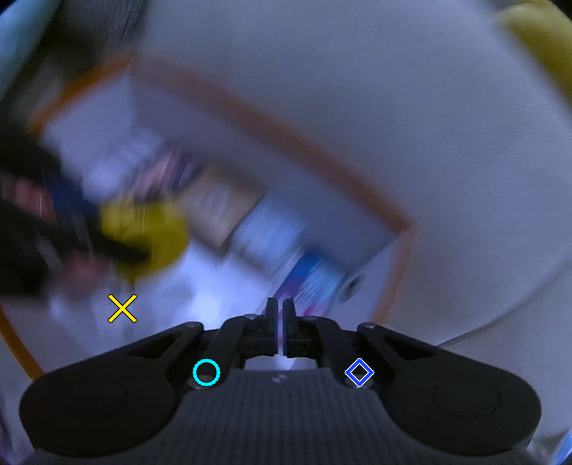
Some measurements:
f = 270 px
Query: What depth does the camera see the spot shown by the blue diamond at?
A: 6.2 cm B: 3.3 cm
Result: A
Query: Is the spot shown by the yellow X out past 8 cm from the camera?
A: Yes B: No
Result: A
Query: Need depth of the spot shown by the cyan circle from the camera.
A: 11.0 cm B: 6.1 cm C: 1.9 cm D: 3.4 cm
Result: B
